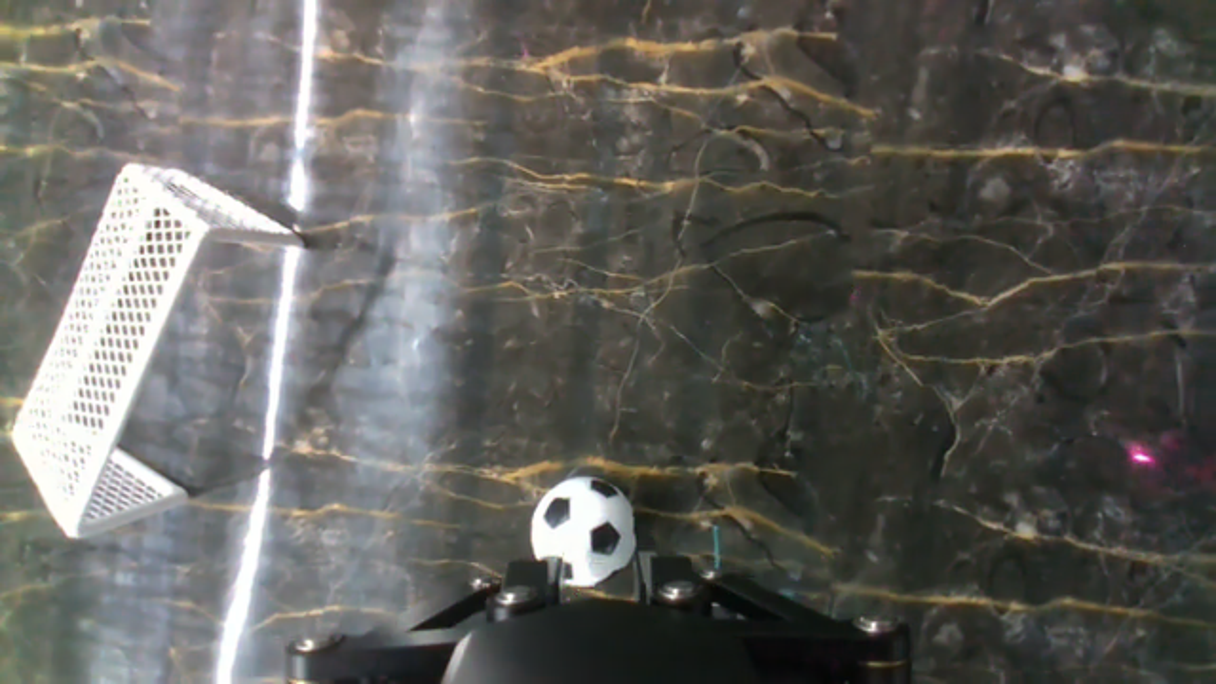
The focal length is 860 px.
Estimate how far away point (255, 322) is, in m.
0.33
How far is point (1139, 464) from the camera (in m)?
0.27
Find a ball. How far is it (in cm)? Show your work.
Location: (584, 534)
Edge pixels: (547, 493), (621, 567)
Size in pixels = √((621 - 547)² + (567 - 493)²) = 105 px
Actual size ≈ 3.3 cm
Distance from the camera = focal length × actual size / size in pixels = 860 × 3.3 / 105 = 27.0 cm
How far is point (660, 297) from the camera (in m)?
0.30
